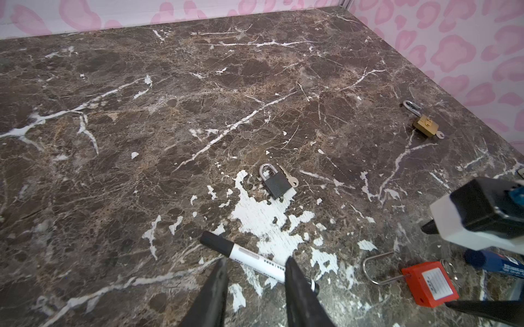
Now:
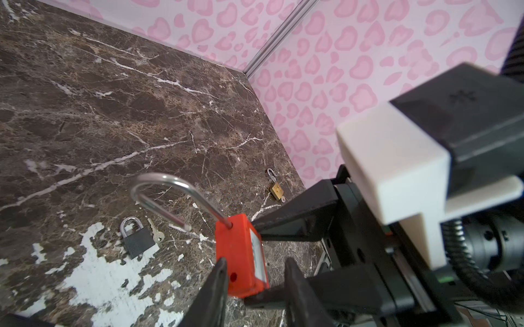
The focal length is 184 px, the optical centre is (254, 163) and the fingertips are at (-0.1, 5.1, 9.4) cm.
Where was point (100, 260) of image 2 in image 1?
[251, 199]
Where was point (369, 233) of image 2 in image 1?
out of view
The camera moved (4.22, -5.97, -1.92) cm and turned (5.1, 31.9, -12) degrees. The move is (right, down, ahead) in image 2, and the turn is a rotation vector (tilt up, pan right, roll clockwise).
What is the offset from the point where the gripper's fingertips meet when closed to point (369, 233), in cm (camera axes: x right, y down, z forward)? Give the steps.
In image 1: out of view, so can't triangulate
Depth by eye ≈ 10.9 cm
Right of the camera ≈ 6.8 cm
Down from the camera ≈ 3.9 cm
Offset = (right, down, depth) − fingertips = (6.8, 3.9, 10.9) − (-0.1, 5.1, 9.4) = (6.9, -1.2, 1.5) cm
Between the fingers? no
